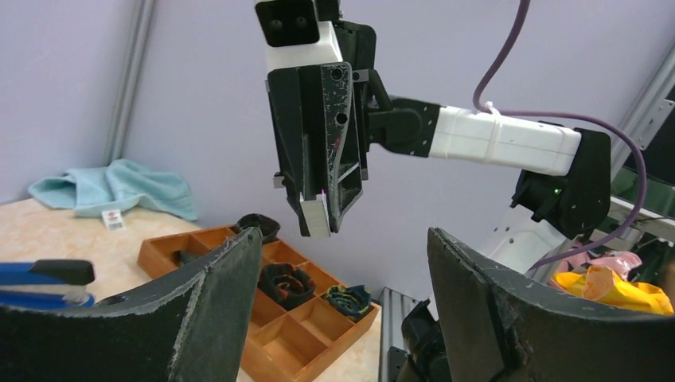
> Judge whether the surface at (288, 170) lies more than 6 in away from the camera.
Yes
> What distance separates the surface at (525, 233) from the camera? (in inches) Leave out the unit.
16.7
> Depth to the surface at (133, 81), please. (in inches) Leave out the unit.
30.8
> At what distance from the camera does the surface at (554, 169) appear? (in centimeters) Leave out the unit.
39.2
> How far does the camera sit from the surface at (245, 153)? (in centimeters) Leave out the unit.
80.3
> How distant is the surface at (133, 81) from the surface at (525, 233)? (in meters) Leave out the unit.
0.849
